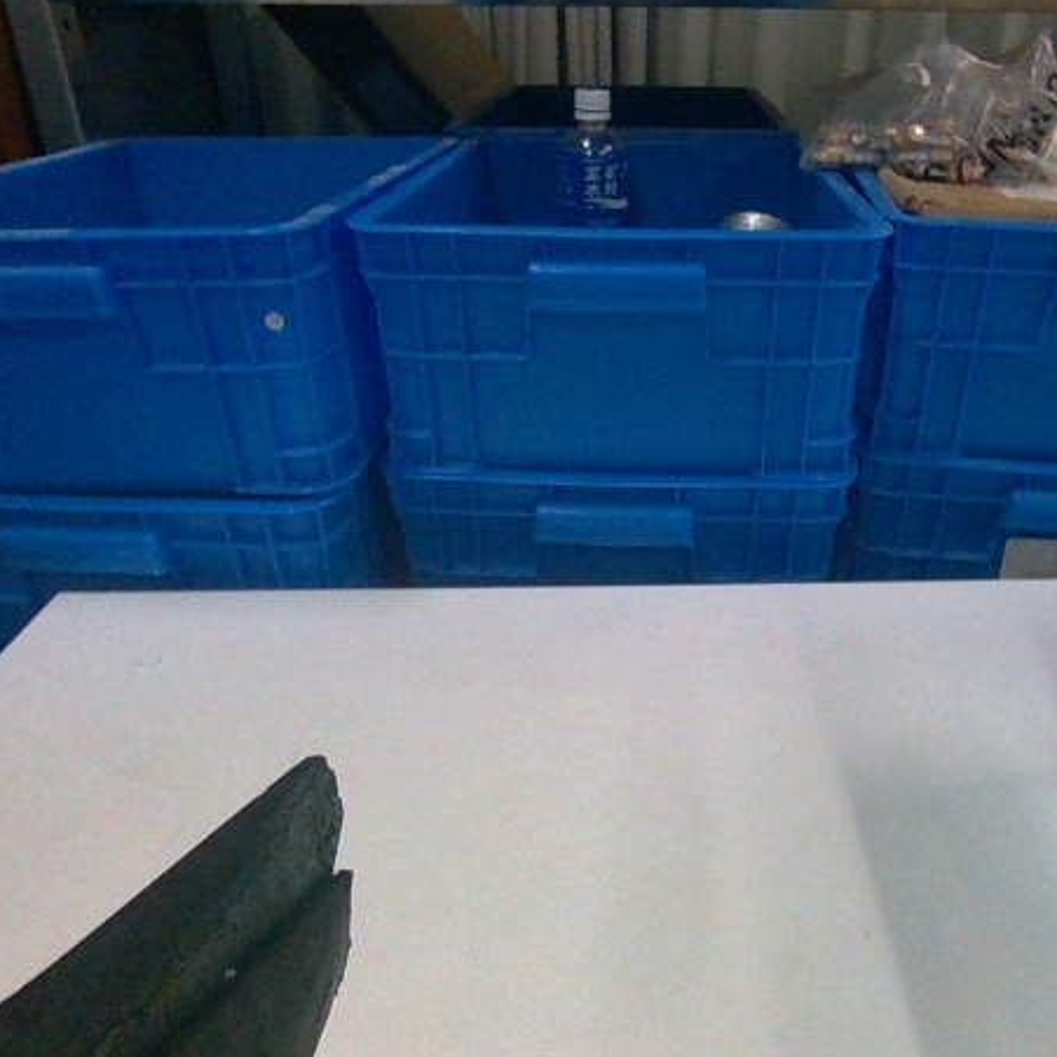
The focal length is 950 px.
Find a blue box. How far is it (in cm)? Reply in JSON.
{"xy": [669, 343], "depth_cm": 57.1}
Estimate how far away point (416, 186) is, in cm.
65.4
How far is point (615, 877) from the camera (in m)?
0.40
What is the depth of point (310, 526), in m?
0.58
